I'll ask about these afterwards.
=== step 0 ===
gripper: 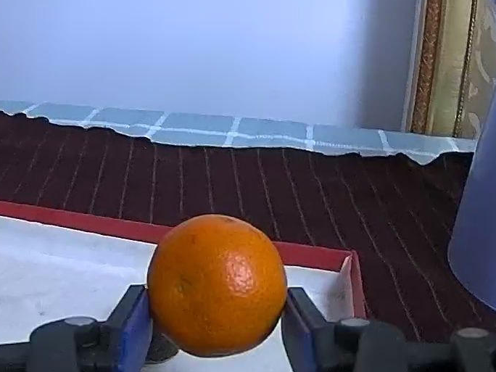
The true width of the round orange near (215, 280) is 0.035 m.
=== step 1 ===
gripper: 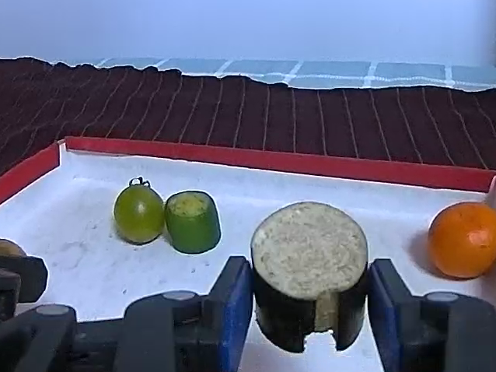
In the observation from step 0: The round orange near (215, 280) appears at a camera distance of 0.126 m.
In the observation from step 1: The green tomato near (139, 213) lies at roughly 0.330 m from the camera.
